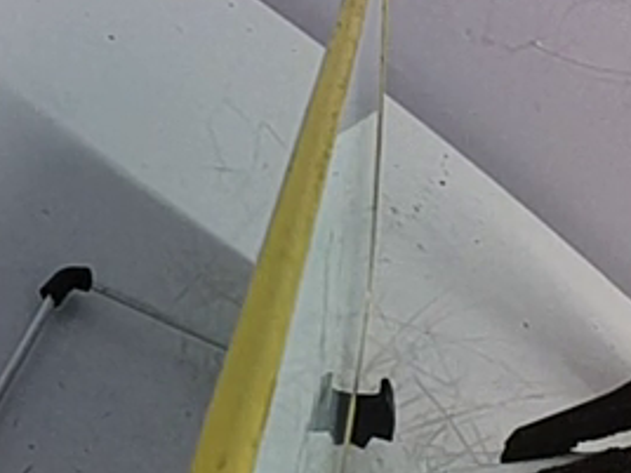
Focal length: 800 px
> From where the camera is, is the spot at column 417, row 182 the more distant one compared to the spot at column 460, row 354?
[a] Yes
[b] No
[a] Yes
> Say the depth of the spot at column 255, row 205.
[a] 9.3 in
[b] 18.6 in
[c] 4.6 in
[b] 18.6 in
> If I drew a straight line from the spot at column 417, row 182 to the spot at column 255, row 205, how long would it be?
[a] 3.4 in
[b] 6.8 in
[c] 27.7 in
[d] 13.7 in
[b] 6.8 in
